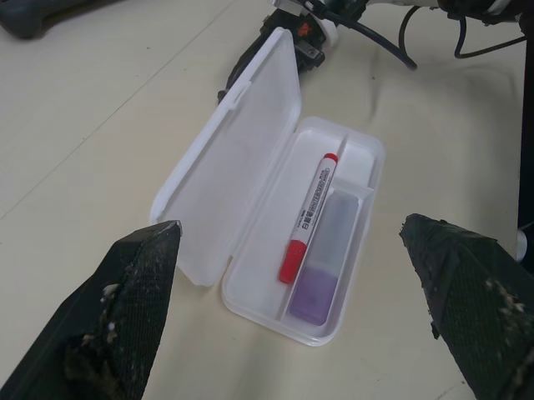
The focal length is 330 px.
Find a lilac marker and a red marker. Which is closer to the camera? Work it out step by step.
Lilac marker: pixel (315, 285), depth ~ 23.3 cm
Red marker: pixel (315, 196), depth ~ 27.5 cm
Comparison: 23.3 < 27.5
Answer: lilac marker
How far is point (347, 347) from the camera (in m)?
0.23
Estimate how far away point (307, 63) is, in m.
0.32
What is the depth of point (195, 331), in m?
0.23
